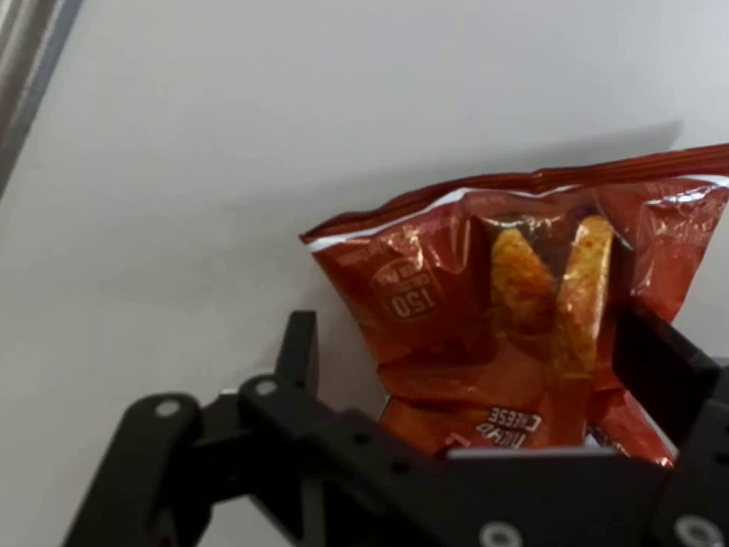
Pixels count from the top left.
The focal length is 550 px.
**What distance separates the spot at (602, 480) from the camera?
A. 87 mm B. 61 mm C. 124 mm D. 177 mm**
A.

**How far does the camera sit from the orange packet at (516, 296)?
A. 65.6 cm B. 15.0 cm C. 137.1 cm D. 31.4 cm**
B.

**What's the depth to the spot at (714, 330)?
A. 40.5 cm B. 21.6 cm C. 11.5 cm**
B.

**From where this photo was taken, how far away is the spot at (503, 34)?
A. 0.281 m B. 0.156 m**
B.

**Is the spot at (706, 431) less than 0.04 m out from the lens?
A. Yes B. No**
B.

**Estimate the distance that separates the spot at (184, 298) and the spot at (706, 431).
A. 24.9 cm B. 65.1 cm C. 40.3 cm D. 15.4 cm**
D.

